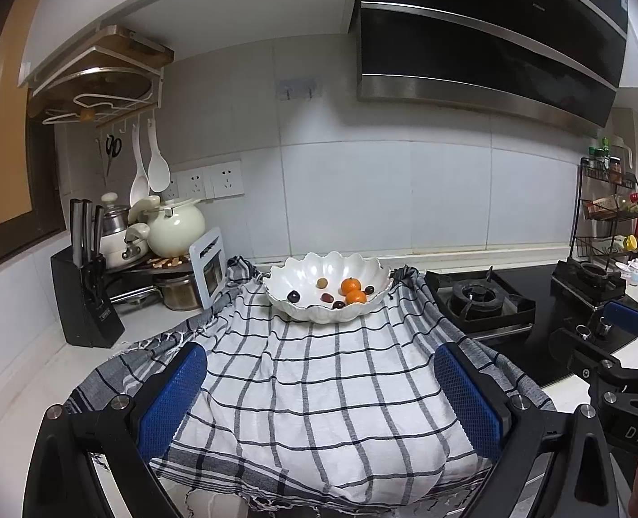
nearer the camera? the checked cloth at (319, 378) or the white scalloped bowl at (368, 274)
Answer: the checked cloth
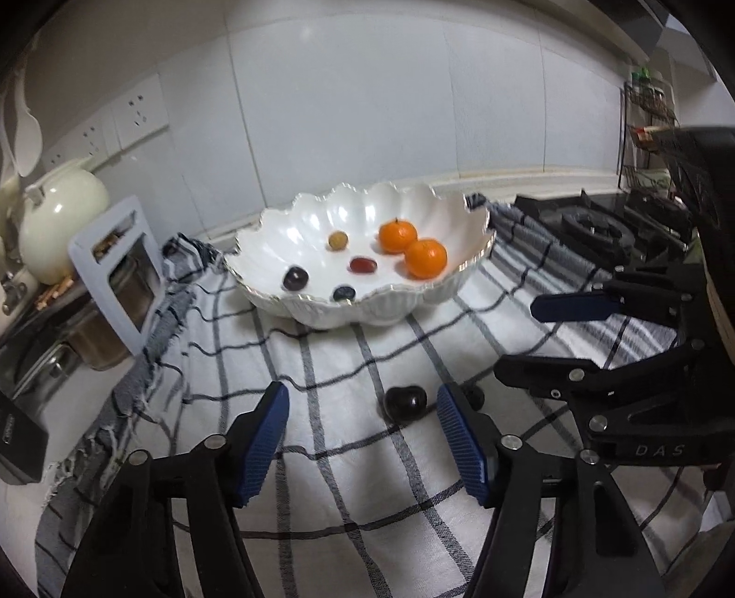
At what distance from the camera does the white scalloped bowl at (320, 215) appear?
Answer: about 39.7 cm
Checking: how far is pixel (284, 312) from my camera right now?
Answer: about 22.5 cm
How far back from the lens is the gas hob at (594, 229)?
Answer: about 29.2 cm
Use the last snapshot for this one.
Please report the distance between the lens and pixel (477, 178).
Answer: about 48.1 cm
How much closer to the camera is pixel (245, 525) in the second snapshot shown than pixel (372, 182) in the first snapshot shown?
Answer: 56.3 cm
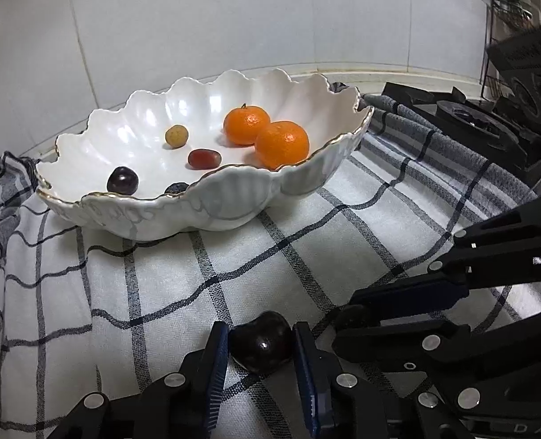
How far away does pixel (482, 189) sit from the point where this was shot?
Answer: about 18.9 cm
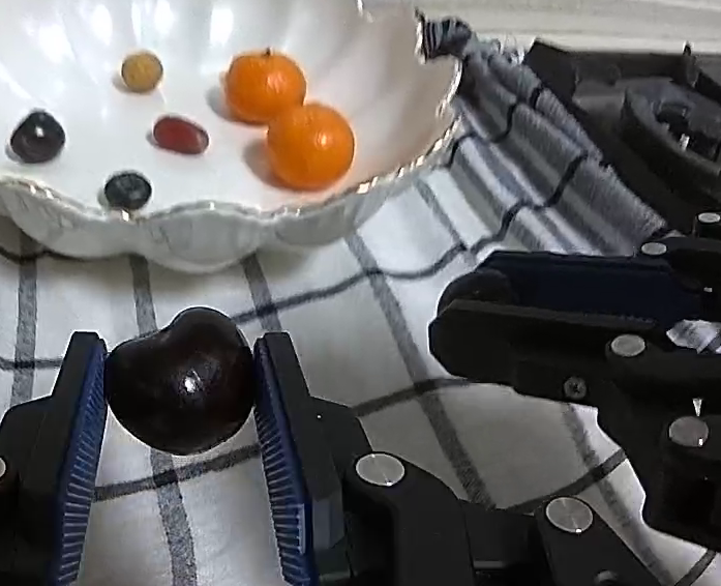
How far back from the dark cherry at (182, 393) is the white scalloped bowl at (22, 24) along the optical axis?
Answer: about 20.9 cm
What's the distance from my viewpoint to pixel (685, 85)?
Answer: about 42.6 cm
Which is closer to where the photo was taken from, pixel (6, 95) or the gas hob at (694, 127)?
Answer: pixel (6, 95)
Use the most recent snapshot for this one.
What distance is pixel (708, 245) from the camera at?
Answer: about 14.5 cm
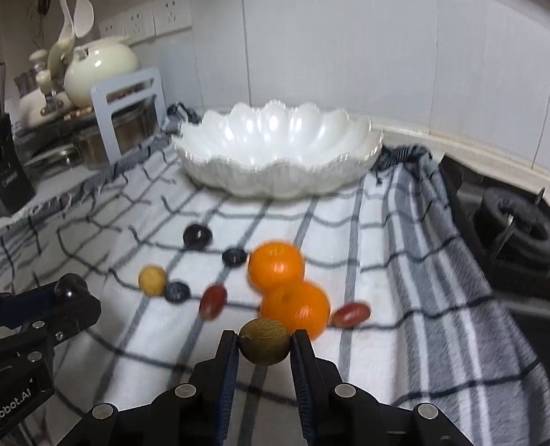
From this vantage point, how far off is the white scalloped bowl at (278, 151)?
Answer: about 44.2 cm
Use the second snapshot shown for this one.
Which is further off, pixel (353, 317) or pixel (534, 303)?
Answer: pixel (353, 317)
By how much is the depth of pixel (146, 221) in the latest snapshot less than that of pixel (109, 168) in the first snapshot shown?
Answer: 27.3 cm
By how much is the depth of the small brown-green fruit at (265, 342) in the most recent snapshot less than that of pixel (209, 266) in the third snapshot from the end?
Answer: 5.6 cm
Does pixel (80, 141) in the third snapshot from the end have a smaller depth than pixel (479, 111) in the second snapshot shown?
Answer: yes
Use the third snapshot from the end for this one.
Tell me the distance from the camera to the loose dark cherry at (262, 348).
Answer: about 10.3 cm
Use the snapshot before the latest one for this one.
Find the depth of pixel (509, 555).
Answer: about 7.9 cm
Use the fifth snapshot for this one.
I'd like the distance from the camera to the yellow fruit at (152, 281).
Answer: about 20.8 cm
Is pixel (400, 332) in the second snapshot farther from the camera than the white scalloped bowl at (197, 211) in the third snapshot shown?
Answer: yes
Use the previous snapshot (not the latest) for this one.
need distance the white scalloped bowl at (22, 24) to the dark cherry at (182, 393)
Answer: about 32.3 cm
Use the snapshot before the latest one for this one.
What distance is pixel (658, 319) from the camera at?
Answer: about 14.5 cm
